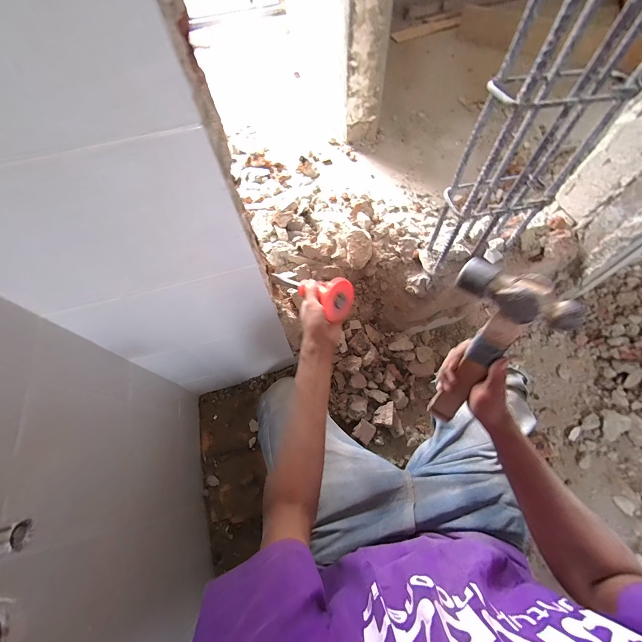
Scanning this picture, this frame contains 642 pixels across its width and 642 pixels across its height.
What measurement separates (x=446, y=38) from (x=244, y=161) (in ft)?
4.68

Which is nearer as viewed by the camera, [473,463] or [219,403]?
[473,463]

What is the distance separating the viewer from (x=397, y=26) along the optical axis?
1931mm

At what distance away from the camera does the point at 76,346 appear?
1.519 feet

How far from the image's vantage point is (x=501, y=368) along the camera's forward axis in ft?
1.13

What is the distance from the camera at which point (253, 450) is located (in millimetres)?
819

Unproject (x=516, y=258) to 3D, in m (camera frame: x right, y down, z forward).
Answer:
(0.492, -0.157, 0.733)

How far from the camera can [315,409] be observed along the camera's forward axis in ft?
1.48

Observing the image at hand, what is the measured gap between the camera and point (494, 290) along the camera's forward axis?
0.30 metres

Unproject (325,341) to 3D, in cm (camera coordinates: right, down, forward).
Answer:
(0.7, 3.5, 48.5)

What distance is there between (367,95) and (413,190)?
42.0 cm

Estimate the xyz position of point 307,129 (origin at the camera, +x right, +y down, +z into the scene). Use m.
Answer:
(-0.066, -0.911, 1.389)

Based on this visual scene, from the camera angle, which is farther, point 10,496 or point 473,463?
point 473,463

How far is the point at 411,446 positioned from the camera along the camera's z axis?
0.78 metres

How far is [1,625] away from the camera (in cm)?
28.1

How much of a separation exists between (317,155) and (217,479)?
4.339 feet

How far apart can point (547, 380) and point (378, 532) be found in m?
0.69

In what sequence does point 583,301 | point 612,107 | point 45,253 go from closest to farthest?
point 45,253, point 612,107, point 583,301

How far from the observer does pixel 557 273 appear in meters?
0.77

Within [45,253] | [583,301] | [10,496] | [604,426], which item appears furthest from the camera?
[583,301]

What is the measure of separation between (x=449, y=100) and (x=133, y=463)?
195.7 centimetres

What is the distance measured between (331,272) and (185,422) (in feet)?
1.81
